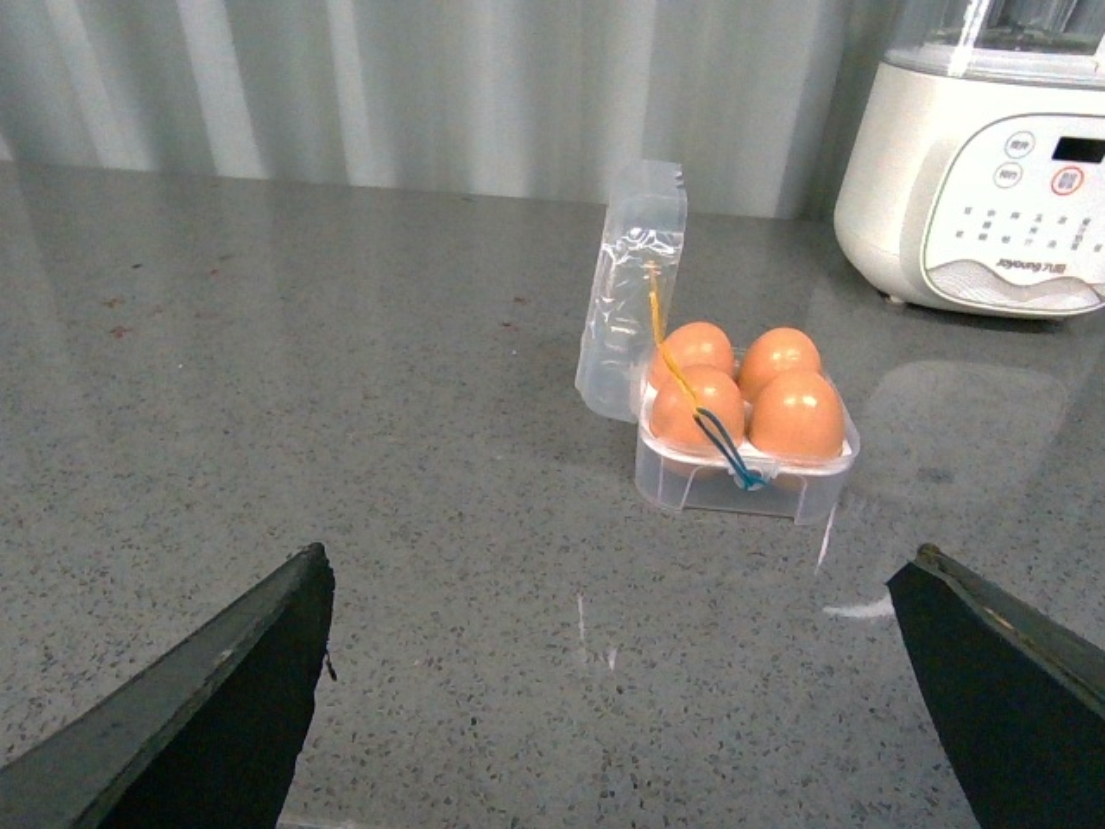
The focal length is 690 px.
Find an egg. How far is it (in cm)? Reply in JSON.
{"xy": [800, 410], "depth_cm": 29.7}
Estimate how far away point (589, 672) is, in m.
0.240
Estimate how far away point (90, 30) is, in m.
0.713
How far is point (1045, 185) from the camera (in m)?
0.451
